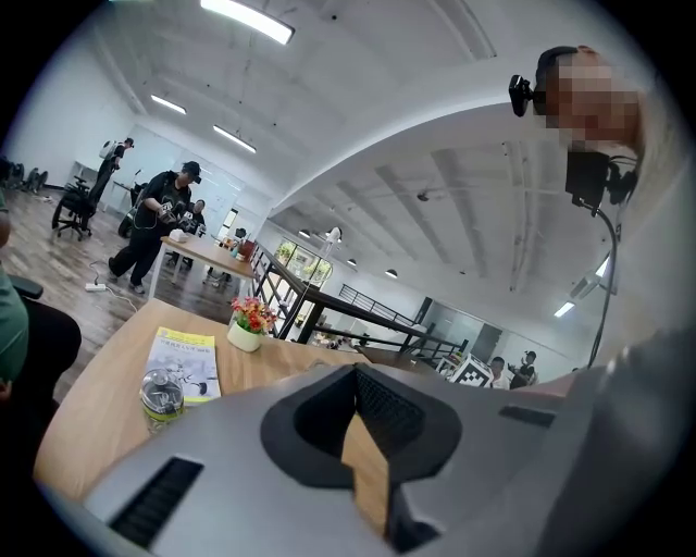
Seen from the camera, the point at (x=377, y=412) lies at a depth of eight centimetres.
Looking at the point at (x=249, y=272) and the point at (x=345, y=209), what sits nearer the lens is the point at (x=249, y=272).
Relative to the point at (x=322, y=134), the point at (x=331, y=202) is further back by two hundred fifty-seven centimetres.
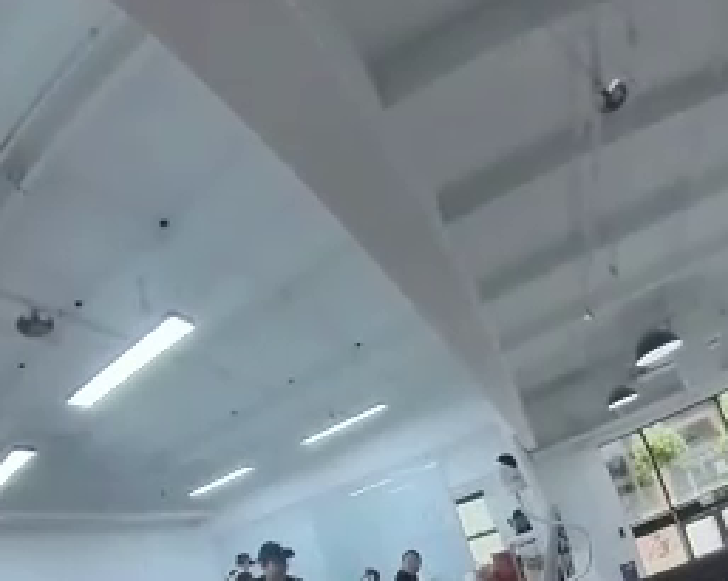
Seen from the camera, the point at (x=511, y=94) lies at a depth of two hundred ninety-one centimetres.
Looking at the point at (x=276, y=503) and the point at (x=103, y=202), what sits nearer the lens is the point at (x=103, y=202).
Relative to the point at (x=516, y=177), the point at (x=709, y=281) is further back by one hundred seventy-nine centimetres.
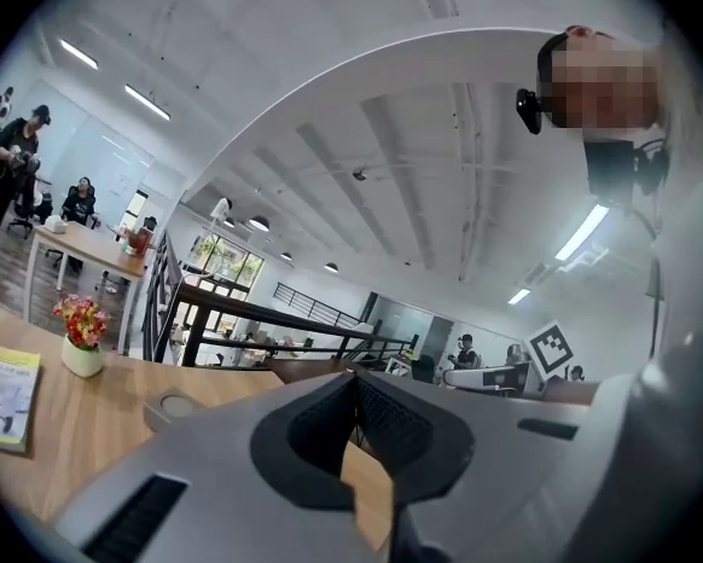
Seen from the camera, the point at (x=516, y=307) lies at a depth of four hundred thirty-three centimetres.
Looking at the point at (x=489, y=320) and the point at (x=280, y=318), what sits nearer the lens is the point at (x=280, y=318).
Relative to the point at (x=423, y=417), the point at (x=228, y=183) is further back by four hundred thirty-two centimetres.
